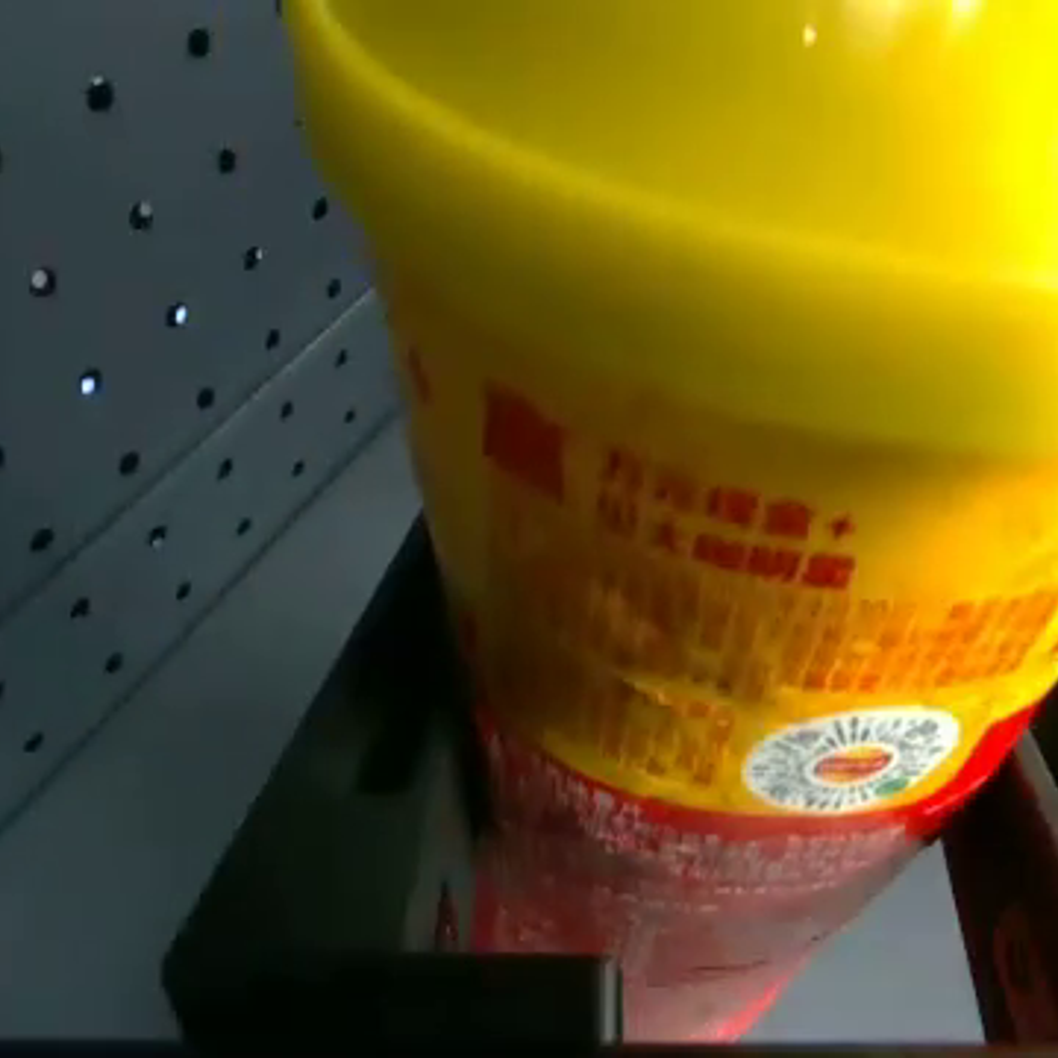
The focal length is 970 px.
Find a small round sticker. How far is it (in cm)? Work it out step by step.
Location: (836, 762)
Edge pixels: (745, 783), (955, 741)
Apparent span = √((955 - 745)² + (783 - 741)²) = 214 px
True span ≈ 1.5 cm
Distance from the camera = focal length · true span / apparent span = 970 · 1.5 / 214 = 6.8 cm
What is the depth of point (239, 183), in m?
0.23
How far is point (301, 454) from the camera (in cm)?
29.2
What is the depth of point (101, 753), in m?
0.24
